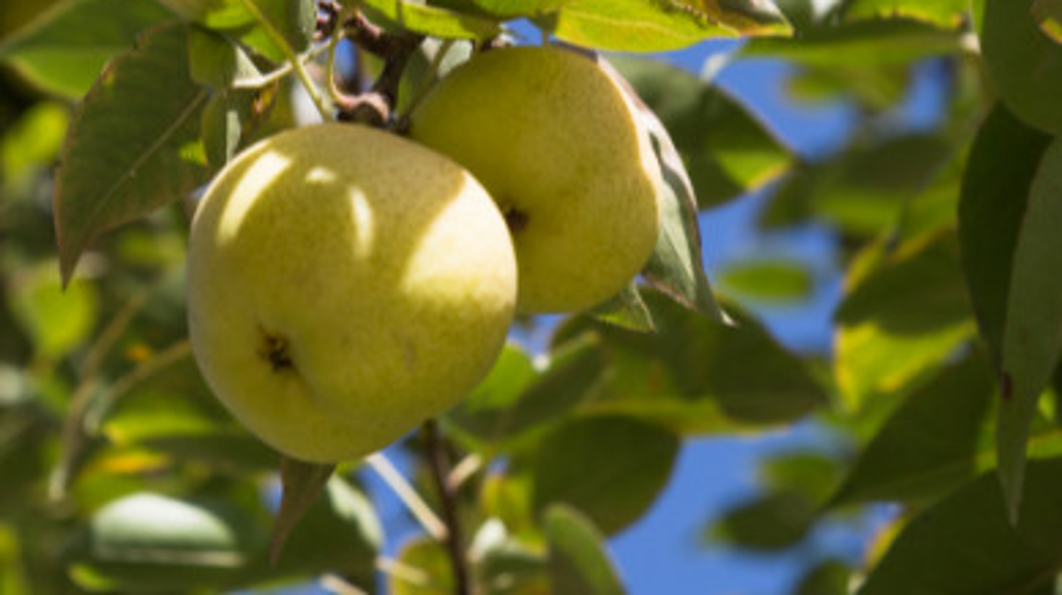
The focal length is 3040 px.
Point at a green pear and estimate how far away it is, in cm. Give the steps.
Location: (345, 287)
Endpoints: (233, 413), (457, 165)
Span in the image = sqrt((457 - 233)^2 + (413 - 165)^2) = 334 px
True span: about 6.4 cm
Distance from the camera = focal length * true span / span in the image = 3040 * 6.4 / 334 = 58.3 cm
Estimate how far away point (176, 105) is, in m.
0.62
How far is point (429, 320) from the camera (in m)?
0.58
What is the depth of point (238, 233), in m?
0.58
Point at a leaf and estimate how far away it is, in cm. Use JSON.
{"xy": [1049, 285], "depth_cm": 68.4}
